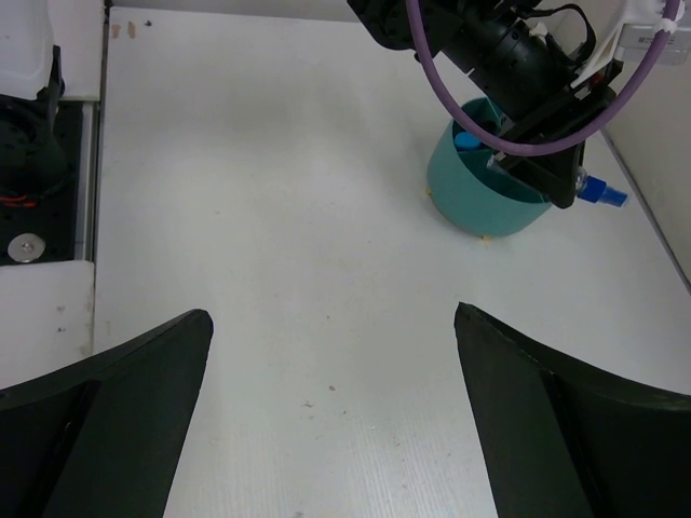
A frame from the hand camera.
The spot at (29,30) lies at roughly 28.0 centimetres from the camera.
The estimated distance from the spot at (18,399) to the container near (475,200) is 43.0 centimetres.
Between the spot at (310,40) and the spot at (506,274), the one closer to the camera is the spot at (506,274).
The picture puts the container near (475,200) at a depth of 44.8 centimetres.
Along the camera's viewing axis, the spot at (177,139) is 49.0 centimetres out.
In terms of distance to the camera, between the spot at (371,57) and the spot at (18,399) the larger belongs to the spot at (371,57).
The distance from the camera to the spot at (468,39) is 32.4 centimetres.
